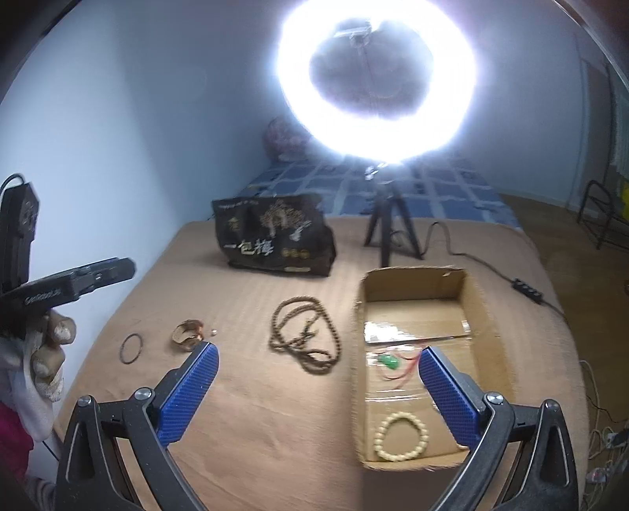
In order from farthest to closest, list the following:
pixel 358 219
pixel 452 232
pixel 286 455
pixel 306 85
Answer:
pixel 358 219, pixel 452 232, pixel 306 85, pixel 286 455

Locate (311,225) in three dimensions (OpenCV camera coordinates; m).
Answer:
(-0.008, -0.081, 0.401)

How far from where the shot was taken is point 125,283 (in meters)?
0.497

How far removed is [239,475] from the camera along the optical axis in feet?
0.674

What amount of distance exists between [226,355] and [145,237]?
0.464m

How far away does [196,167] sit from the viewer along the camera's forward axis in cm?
70.2

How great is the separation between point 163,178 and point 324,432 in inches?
29.32

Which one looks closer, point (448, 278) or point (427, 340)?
point (427, 340)

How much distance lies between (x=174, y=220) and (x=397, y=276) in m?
0.666

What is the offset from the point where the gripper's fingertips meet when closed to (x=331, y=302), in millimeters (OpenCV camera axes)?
(24, 10, 270)

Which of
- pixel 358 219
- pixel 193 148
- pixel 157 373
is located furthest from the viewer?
pixel 193 148

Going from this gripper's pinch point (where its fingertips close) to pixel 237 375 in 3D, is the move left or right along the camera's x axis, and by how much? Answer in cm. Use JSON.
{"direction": "left", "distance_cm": 11.5}

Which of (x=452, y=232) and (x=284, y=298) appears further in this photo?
(x=452, y=232)

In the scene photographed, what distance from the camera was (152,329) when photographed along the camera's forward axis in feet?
1.307

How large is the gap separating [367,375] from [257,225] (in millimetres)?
323

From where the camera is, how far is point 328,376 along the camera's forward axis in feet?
0.982

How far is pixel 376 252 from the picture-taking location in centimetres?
47.9

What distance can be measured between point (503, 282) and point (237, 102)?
3.658 feet

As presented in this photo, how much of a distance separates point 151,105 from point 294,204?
0.582 metres

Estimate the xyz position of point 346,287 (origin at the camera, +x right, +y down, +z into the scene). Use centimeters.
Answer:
(5.3, 2.4, 41.9)

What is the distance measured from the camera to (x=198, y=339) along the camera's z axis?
1.182ft

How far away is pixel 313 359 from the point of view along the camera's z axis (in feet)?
1.049

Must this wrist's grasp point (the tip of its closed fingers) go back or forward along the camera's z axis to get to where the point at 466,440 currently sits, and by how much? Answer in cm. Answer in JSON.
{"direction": "back", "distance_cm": 7.4}

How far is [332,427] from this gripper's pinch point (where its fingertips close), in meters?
0.188

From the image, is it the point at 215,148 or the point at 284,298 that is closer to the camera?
the point at 284,298

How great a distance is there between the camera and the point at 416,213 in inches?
23.39

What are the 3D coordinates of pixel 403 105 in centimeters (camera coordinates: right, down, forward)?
(11.3, -22.0, 24.5)
